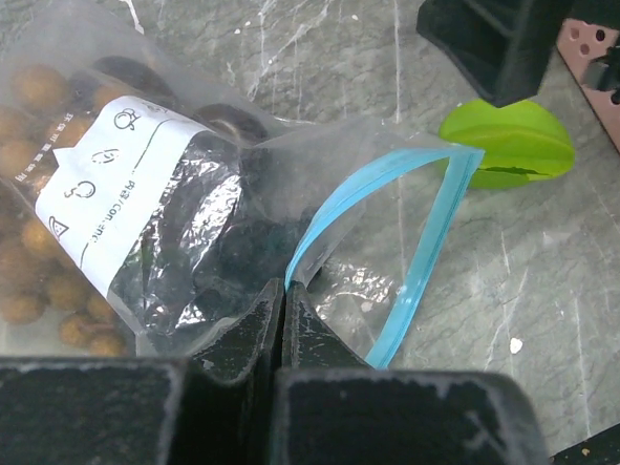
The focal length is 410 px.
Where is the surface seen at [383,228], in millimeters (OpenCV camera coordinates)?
(51, -3, 289)

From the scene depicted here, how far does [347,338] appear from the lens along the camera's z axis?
270 mm

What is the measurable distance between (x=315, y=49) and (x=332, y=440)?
325 mm

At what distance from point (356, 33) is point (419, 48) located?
2.02 inches

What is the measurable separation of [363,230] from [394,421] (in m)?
0.257

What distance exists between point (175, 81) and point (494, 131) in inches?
8.76

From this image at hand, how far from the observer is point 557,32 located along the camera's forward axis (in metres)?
0.138

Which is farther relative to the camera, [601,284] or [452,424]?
[601,284]

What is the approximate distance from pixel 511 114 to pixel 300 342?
23.8 centimetres

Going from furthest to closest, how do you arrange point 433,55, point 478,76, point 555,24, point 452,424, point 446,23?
1. point 433,55
2. point 446,23
3. point 478,76
4. point 555,24
5. point 452,424

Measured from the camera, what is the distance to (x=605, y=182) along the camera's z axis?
31.5 centimetres

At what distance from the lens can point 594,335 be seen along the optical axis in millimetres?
286

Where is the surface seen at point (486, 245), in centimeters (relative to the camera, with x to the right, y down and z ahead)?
(12.6, 0.9, 29.4)

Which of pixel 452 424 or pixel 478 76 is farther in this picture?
pixel 478 76

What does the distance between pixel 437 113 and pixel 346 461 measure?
0.317 metres

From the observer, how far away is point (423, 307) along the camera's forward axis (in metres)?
0.279

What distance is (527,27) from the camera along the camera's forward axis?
0.133 metres

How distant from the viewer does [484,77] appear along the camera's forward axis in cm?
15.7

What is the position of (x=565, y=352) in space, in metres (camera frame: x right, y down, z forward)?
(0.177, 0.083, 0.282)

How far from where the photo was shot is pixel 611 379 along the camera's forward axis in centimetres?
28.0

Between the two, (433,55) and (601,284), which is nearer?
(601,284)

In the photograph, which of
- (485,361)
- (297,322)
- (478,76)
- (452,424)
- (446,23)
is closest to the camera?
(452,424)

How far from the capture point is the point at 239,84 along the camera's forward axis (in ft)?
0.999
